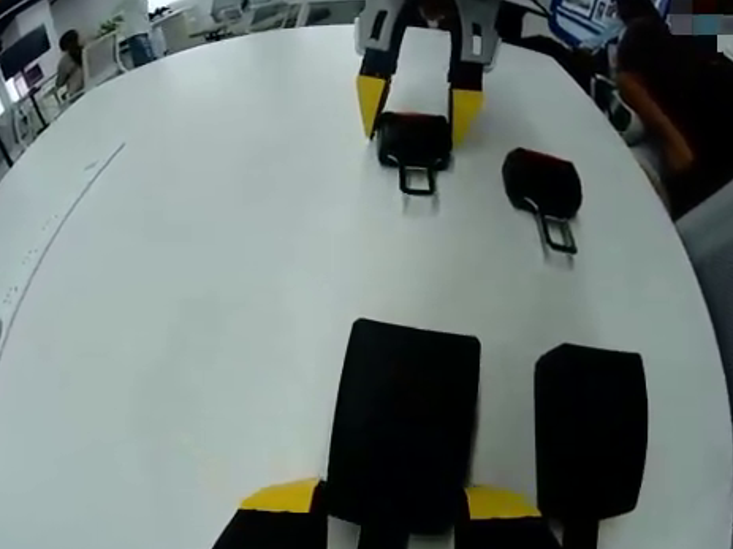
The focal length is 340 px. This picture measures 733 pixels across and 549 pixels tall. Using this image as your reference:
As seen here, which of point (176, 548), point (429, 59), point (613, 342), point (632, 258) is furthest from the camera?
point (429, 59)

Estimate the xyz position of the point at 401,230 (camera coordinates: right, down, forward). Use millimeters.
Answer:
(21, -27, 201)

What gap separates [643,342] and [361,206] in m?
0.21

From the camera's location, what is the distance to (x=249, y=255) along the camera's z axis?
19.1cm

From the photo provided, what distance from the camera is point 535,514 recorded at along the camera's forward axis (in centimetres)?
6.6

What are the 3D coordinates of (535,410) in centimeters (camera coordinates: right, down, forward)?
(7.8, 6.1, 13.0)

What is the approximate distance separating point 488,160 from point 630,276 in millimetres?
142

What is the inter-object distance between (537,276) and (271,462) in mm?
178

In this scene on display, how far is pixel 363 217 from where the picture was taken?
0.21 meters

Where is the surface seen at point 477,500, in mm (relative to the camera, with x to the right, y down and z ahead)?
(33, 66, 78)

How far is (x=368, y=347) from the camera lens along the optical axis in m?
0.12

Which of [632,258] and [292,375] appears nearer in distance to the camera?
[292,375]

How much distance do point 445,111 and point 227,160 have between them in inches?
7.93

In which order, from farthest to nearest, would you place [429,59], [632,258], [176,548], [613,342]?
1. [429,59]
2. [632,258]
3. [613,342]
4. [176,548]

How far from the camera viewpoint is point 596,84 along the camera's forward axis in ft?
3.43

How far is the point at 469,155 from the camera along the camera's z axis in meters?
0.25

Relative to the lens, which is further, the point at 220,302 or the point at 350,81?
the point at 350,81

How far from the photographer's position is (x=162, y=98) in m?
0.35

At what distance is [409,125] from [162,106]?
0.33 meters

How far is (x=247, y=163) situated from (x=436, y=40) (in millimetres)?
412

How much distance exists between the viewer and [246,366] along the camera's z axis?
0.15 metres

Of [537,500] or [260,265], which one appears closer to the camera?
[537,500]

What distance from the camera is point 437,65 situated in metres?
0.37
